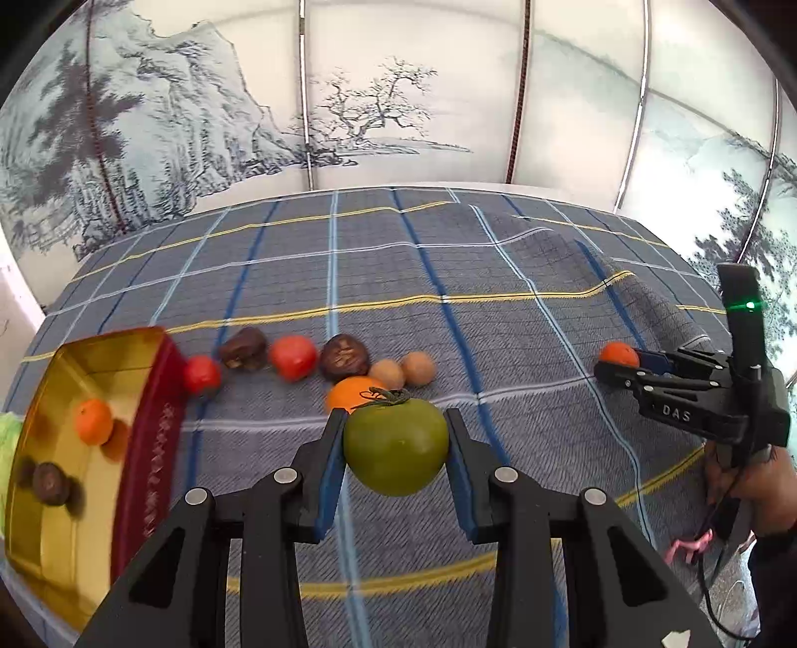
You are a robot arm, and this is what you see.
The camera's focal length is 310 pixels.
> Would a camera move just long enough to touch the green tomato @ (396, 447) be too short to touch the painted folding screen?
yes
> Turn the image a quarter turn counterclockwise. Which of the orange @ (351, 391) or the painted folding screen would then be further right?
the orange
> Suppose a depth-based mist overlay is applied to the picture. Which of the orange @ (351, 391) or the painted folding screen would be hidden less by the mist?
the orange
